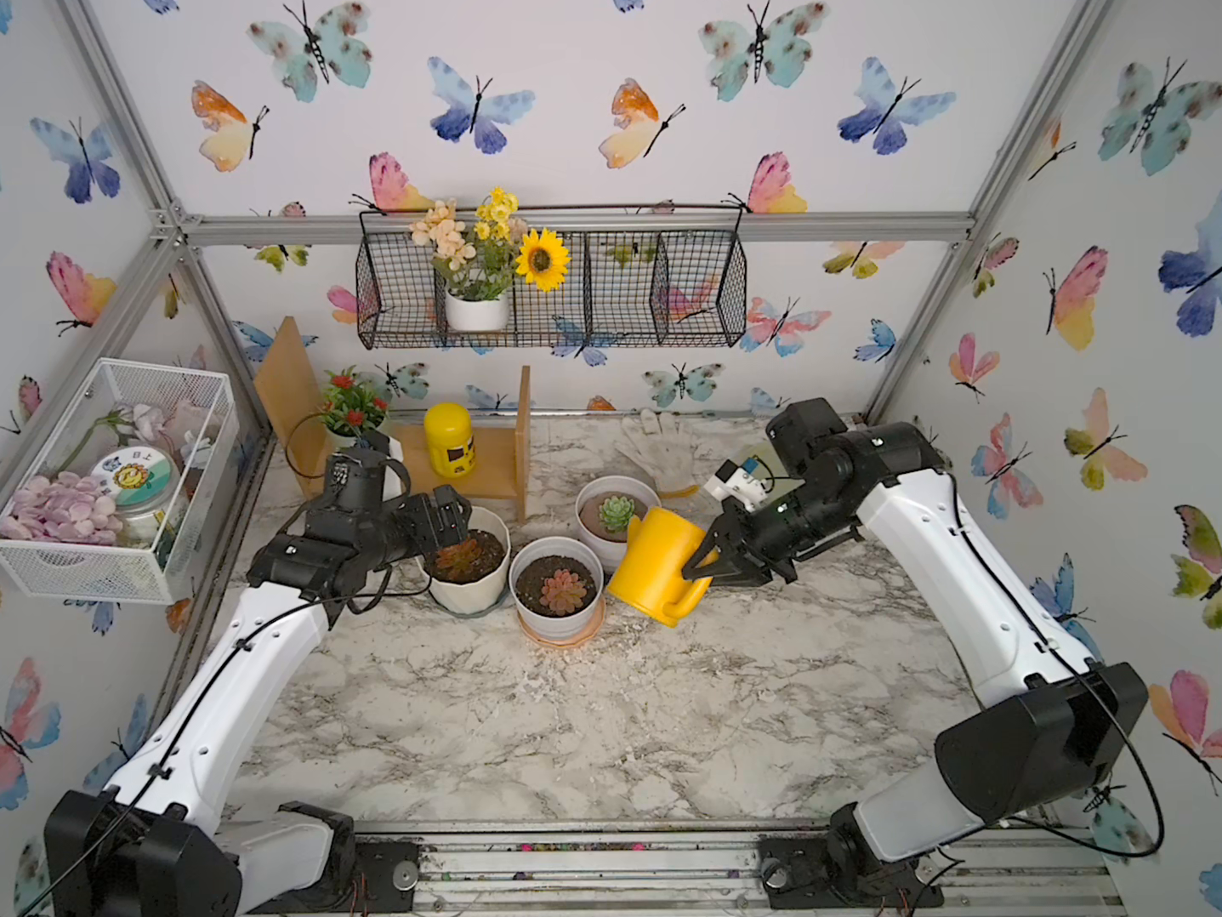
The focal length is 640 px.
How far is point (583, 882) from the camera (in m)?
0.757
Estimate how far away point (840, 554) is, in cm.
104.7
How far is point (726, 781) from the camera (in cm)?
82.6
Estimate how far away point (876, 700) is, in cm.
89.2
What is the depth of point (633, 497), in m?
0.984
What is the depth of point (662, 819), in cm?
80.2
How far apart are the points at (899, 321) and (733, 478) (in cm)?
60.7
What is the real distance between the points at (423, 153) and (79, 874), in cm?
86.3
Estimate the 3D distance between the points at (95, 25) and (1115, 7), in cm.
118.9
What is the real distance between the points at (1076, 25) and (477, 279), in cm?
78.8
